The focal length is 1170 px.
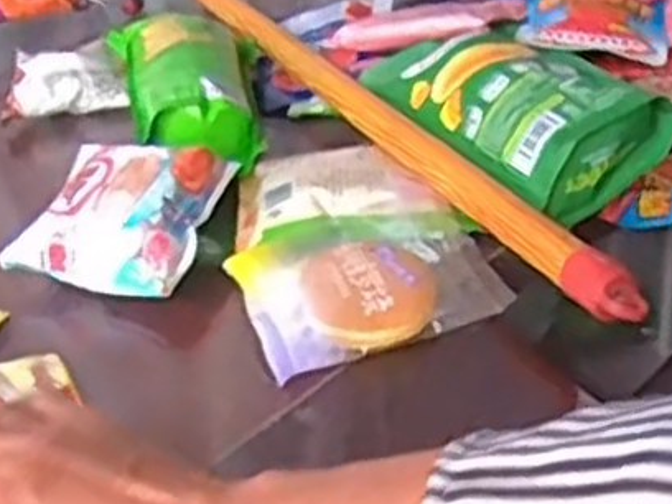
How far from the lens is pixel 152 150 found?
0.693 m

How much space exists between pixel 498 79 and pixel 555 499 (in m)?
0.423

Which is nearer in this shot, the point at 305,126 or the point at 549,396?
the point at 549,396

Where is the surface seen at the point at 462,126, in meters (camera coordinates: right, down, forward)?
(0.077, -0.077, 0.709)

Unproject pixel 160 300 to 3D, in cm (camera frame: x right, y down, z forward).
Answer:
(-9.7, 2.7, 64.9)

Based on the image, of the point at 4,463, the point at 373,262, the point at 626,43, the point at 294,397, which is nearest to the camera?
the point at 4,463

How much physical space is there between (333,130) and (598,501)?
547mm

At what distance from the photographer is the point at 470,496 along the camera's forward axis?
0.325 metres

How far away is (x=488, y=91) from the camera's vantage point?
27.43 inches

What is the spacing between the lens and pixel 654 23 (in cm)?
79.6

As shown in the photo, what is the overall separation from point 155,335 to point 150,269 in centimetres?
3.7

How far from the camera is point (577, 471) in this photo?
1.032 ft

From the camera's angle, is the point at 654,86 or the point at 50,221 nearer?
the point at 50,221

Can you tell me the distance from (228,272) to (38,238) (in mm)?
110

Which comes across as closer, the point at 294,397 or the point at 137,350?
the point at 294,397

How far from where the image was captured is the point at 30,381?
0.600 meters

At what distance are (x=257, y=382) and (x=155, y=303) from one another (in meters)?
0.096

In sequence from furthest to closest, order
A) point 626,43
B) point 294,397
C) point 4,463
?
point 626,43, point 294,397, point 4,463

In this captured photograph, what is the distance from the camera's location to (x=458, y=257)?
2.102 feet

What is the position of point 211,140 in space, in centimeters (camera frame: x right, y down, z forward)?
(-7.8, -7.0, 73.4)

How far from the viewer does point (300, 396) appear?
571 mm

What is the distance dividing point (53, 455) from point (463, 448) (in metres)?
0.135

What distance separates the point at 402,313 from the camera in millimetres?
609
